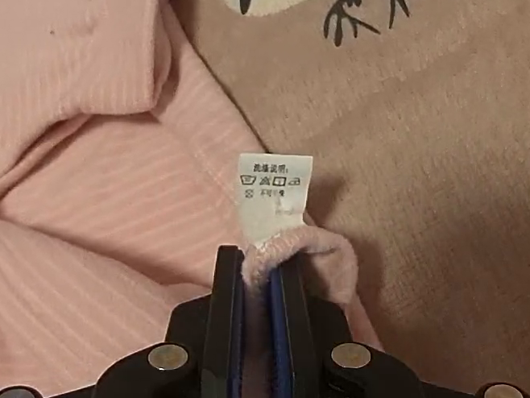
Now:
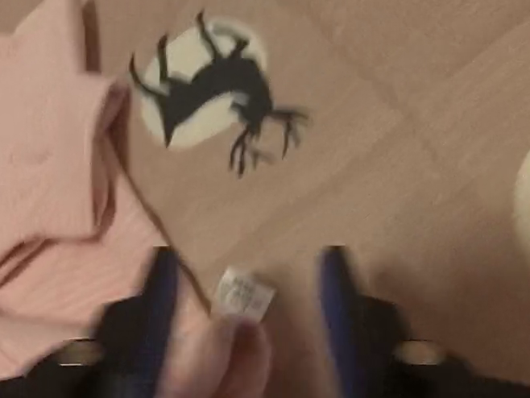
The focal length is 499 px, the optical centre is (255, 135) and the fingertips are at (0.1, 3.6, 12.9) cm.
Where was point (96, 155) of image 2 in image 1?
[156, 19]
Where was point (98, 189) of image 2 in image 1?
[158, 56]
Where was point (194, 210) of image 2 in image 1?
[278, 82]
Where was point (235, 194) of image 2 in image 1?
[330, 65]
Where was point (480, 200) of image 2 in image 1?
out of view
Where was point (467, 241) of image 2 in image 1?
out of view
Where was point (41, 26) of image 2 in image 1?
out of view
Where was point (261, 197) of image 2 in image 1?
[363, 70]
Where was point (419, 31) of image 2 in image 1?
out of view
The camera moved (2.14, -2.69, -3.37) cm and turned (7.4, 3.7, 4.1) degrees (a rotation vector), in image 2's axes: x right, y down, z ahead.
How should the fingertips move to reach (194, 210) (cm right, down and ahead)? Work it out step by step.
Same point in image 1: (278, 82)
Lens distortion: small
Corrected for the turn = (278, 82) rotated by (-7.4, -3.7, -4.1) degrees = (244, 146)
Disparity in y = 146 − 210 = -64 px
Pixels from centre = 146 − 135 = 11 px
Depth = (focal length × move down − pixels from centre × move ahead) / disparity = (499 × (-2.69) − 11 × (-3.37)) / (-64) = (-1342.31 − (-37.07)) / (-64) = -1305.24 / (-64) = 20.4 cm
Right of the camera = (x − centre x) × depth / focal length = (194 − 255) × 20.4 / 499 = -2.5 cm
Down from the camera = (y − centre y) × depth / focal length = (210 − 135) × 20.4 / 499 = 3.1 cm
From the fingertips = (right, down, depth) − fingertips = (-2.5, 3.1, 20.4) − (0.1, 3.6, 12.9) = (-2.6, -0.5, 7.5) cm
Between the fingers? no
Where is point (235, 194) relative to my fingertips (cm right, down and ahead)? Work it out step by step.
Same point in image 1: (330, 65)
Lens distortion: small
Corrected for the turn = (330, 65) rotated by (-7.4, -3.7, -4.1) degrees = (294, 126)
Disparity in y = 126 − 194 = -68 px
Pixels from centre = 126 − 135 = -9 px
Depth = (focal length × move down − pixels from centre × move ahead) / disparity = (499 × (-2.69) − (-9) × (-3.37)) / (-68) = (-1342.31 − 30.33) / (-68) = -1372.64 / (-68) = 20.2 cm
Right of the camera = (x − centre x) × depth / focal length = (235 − 255) × 20.2 / 499 = -0.8 cm
Down from the camera = (y − centre y) × depth / focal length = (194 − 135) × 20.2 / 499 = 2.4 cm
From the fingertips = (right, down, depth) − fingertips = (-0.8, 2.4, 20.2) − (0.1, 3.6, 12.9) = (-0.9, -1.2, 7.3) cm
Between the fingers? no
